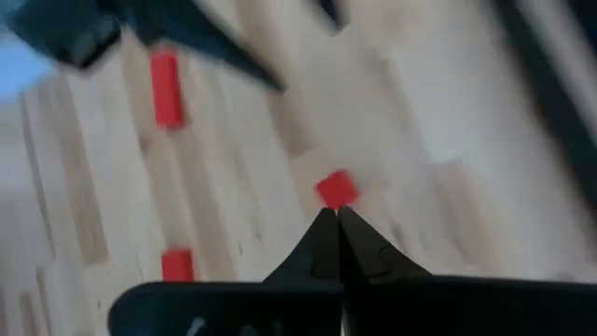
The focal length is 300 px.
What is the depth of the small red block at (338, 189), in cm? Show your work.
Real size ≈ 3.4 cm
Edge pixels: (322, 198), (352, 182)
Size in pixels = √((352 − 322)² + (198 − 182)²) = 34 px
Depth = focal length × real size ÷ size in pixels = 300 × 3.4 ÷ 34 = 30.0 cm
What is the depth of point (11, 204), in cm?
44.4
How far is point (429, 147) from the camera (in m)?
0.28
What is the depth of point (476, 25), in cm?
26.9
